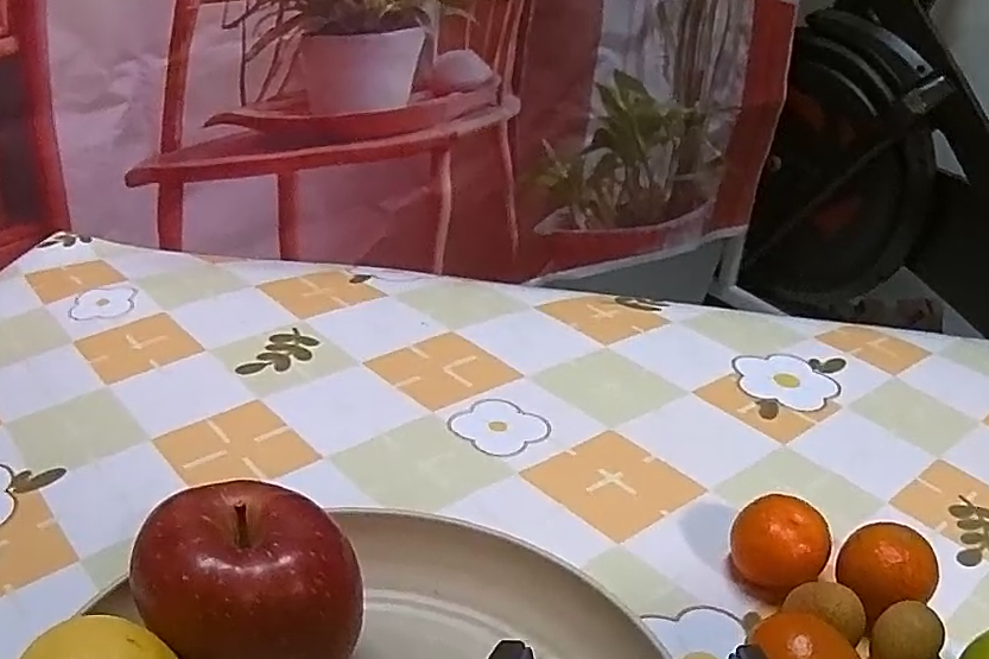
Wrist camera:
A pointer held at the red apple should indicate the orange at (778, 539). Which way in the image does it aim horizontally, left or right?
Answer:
right
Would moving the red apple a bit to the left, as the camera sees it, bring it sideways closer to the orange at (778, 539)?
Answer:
no
